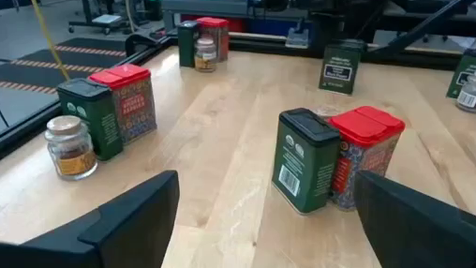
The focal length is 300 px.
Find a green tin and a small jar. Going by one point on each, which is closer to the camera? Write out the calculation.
Green tin: at (307, 141), depth ≈ 25.1 cm
Small jar: at (66, 133), depth ≈ 29.4 cm
Comparison: 25.1 < 29.4
Closer: green tin
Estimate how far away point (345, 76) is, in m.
0.508
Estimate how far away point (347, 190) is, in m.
0.275
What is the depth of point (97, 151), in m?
0.333
